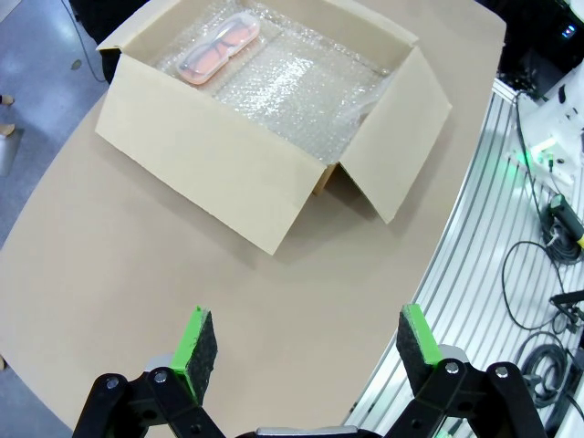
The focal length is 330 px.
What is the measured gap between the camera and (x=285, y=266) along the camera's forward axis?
17.06 inches

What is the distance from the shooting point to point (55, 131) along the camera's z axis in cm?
145.8

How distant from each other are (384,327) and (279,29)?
0.516 metres

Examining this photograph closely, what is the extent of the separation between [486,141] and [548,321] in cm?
45.4

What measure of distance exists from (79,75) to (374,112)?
6.389 feet

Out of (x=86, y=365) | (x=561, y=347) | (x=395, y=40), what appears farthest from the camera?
(x=561, y=347)

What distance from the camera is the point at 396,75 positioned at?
39.0 cm

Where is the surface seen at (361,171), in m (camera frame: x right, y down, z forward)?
(0.081, -0.061, 0.372)

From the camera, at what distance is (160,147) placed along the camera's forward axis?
16.12 inches

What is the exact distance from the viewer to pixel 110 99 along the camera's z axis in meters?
0.414

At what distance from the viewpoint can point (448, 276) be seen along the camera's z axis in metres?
0.594

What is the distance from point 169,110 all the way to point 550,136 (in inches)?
31.75

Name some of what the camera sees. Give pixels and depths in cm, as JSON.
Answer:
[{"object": "box", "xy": [211, 174], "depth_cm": 39.9}]

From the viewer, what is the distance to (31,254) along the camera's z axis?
1.334 feet

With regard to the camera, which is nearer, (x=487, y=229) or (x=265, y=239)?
(x=265, y=239)

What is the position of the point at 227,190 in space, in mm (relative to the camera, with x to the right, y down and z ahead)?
(-78, -41, 398)

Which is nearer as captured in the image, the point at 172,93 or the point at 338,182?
the point at 172,93

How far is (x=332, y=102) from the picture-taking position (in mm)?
491
